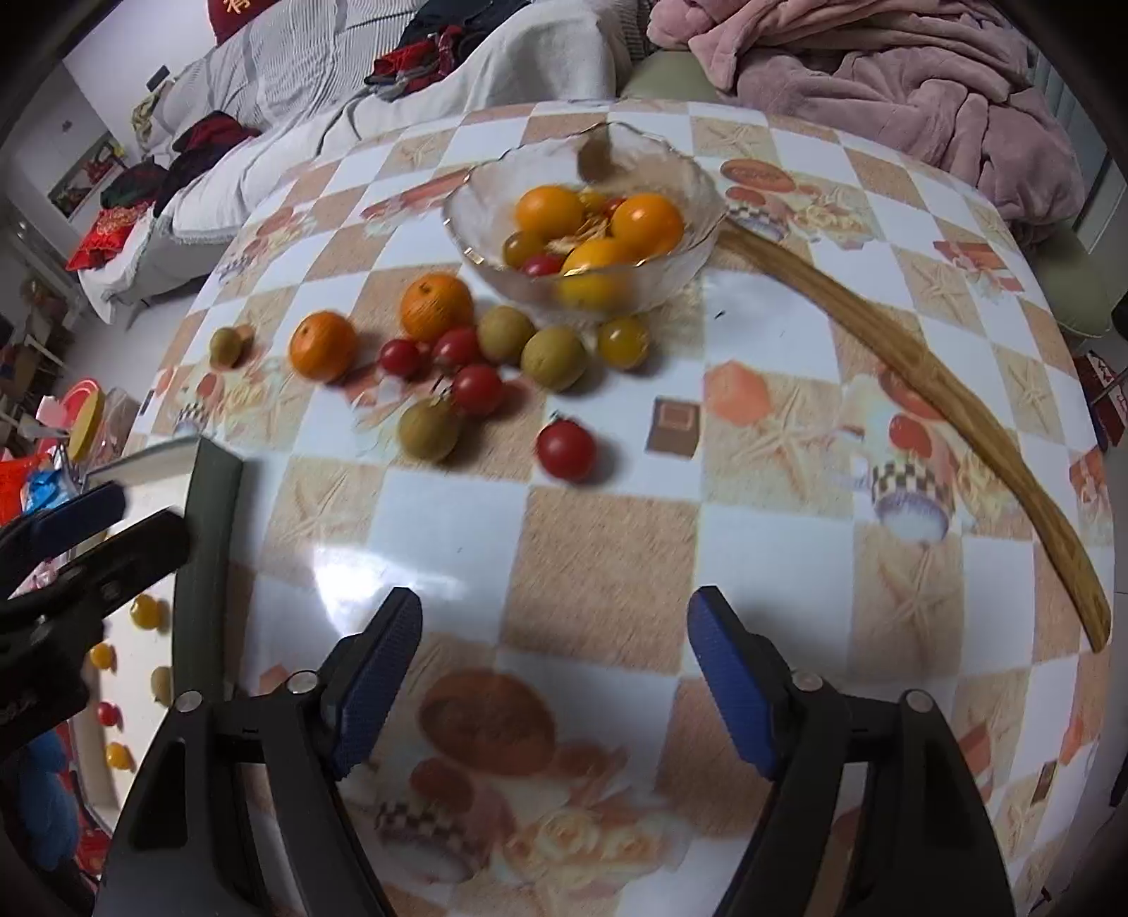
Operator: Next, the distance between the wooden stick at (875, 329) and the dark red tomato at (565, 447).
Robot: About 16.5 centimeters
